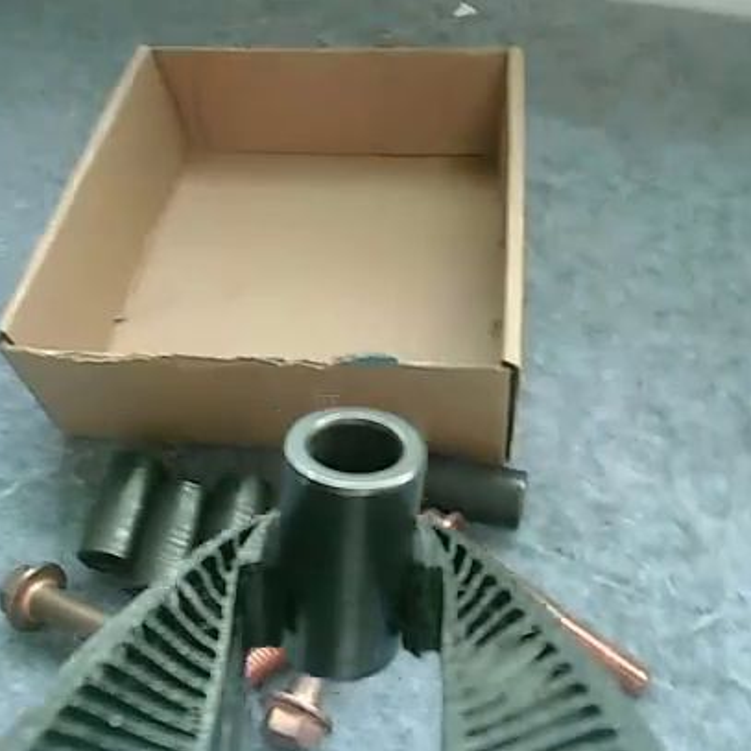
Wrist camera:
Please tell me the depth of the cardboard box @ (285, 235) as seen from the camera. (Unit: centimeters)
About 33.4 cm.
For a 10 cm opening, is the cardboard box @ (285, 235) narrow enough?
No.
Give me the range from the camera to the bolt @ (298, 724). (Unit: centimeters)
About 20.9 cm.
